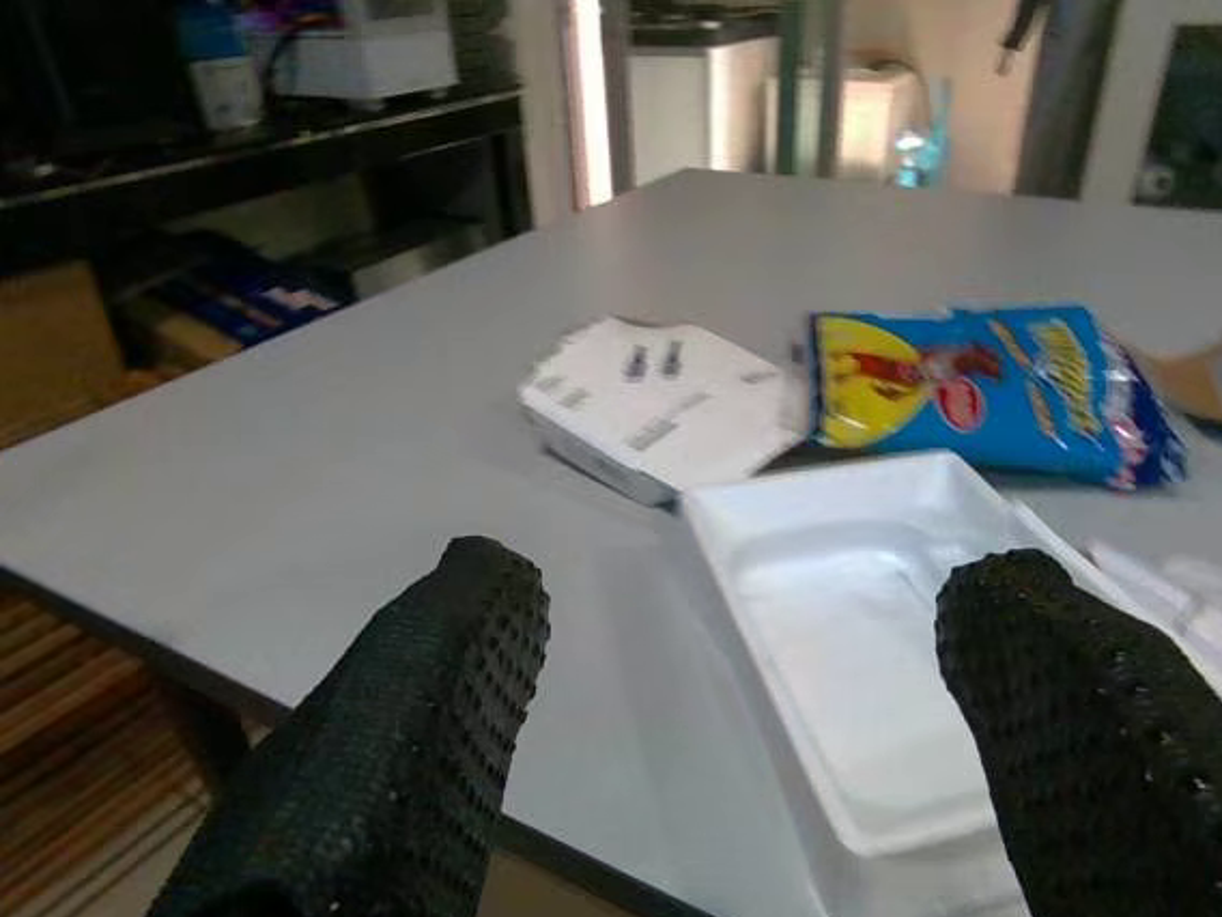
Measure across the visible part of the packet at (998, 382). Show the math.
Physical size ~ 14.0 cm
Opposite edges: (813, 356), (1157, 406)
Size in pixels = sqrt((1157 - 813)**2 + (406 - 356)**2) = 348 px
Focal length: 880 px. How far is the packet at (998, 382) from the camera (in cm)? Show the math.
Depth = focal length * physical size / size in pixels = 880 * 14.0 / 348 = 35.4 cm
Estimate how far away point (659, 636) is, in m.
0.280
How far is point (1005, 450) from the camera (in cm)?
33.0
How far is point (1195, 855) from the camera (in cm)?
5.9
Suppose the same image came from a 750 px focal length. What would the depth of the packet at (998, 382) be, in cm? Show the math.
Depth = focal length * physical size / size in pixels = 750 * 14.0 / 348 = 30.2 cm
